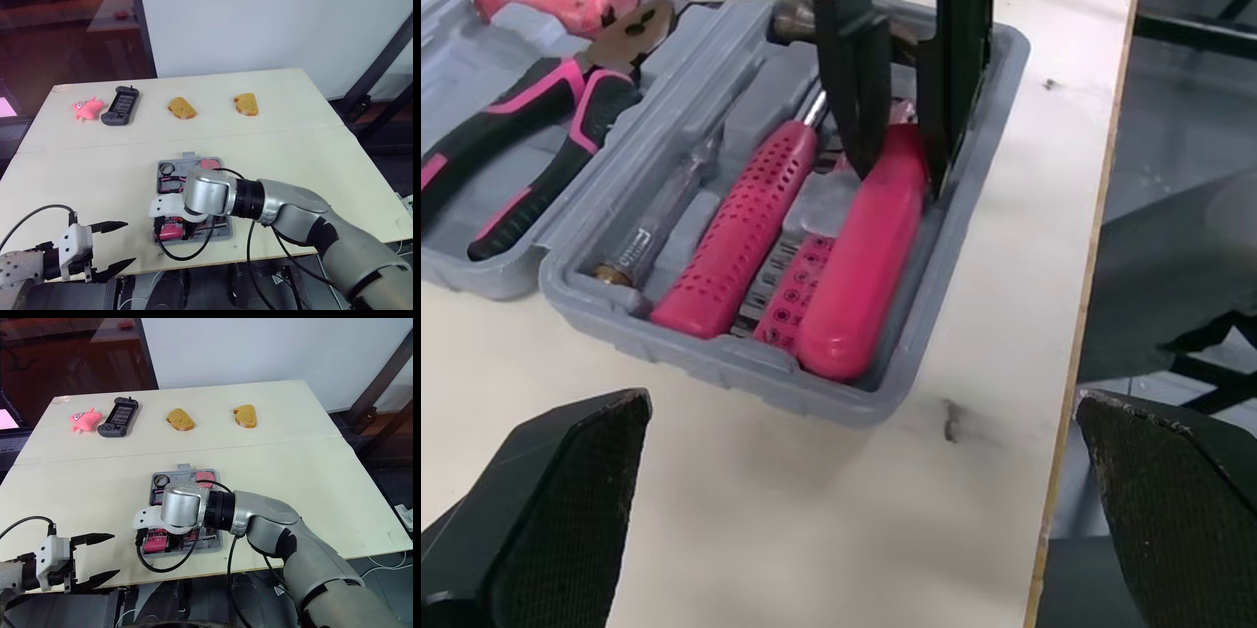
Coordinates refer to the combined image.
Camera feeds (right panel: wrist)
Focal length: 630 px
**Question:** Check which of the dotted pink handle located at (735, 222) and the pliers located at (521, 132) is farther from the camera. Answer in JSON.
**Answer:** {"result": "pliers"}

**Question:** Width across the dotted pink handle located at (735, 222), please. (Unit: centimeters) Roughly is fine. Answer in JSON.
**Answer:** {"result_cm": 2}

